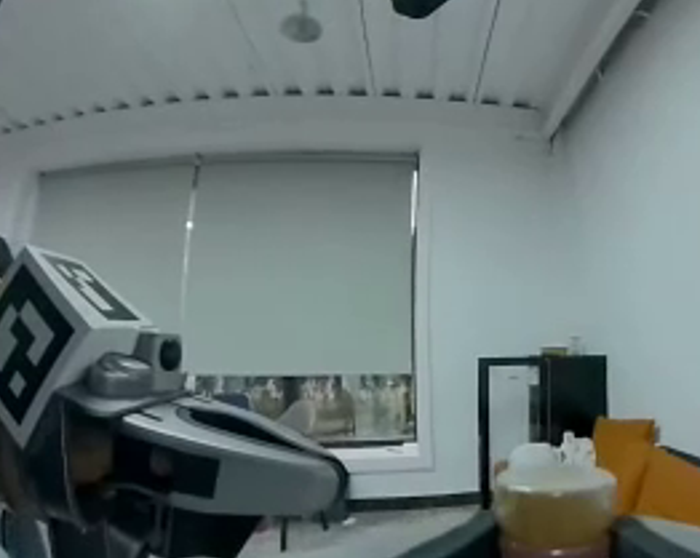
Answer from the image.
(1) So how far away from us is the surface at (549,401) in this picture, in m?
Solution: The surface at (549,401) sits 2.019 m from the camera.
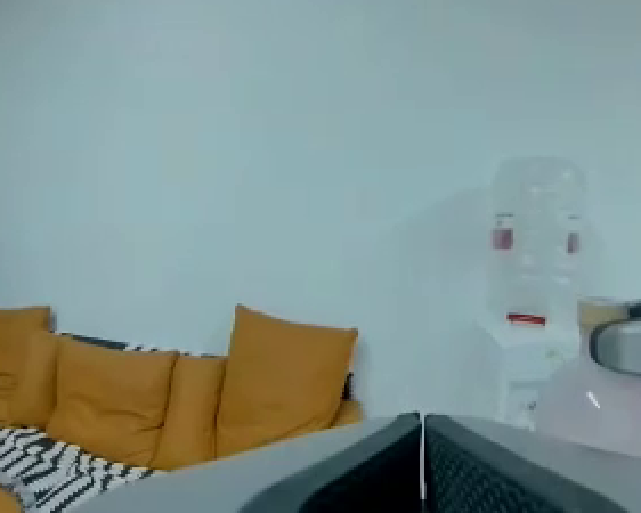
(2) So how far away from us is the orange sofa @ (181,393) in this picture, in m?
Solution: The orange sofa @ (181,393) sits 1.128 m from the camera.
